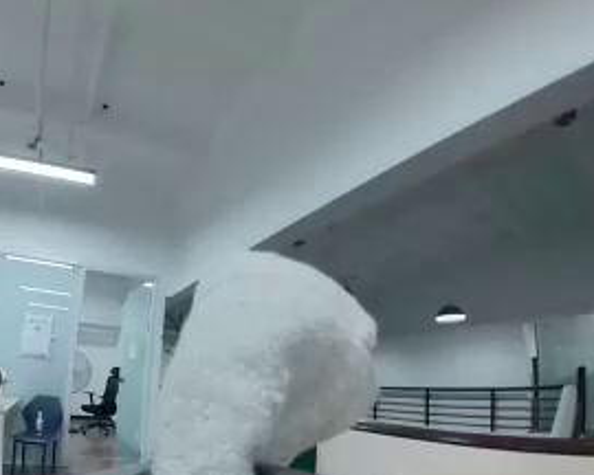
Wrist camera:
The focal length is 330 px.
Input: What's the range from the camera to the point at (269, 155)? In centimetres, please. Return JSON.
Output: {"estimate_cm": 253.4}
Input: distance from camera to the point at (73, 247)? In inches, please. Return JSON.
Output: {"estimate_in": 126.9}
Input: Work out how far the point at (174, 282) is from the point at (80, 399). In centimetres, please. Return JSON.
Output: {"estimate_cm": 281.5}
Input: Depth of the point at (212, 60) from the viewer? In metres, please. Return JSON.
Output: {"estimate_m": 2.800}
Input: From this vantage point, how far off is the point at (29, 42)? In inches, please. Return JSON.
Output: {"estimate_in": 84.1}
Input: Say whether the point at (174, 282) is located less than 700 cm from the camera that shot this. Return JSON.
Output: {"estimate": true}
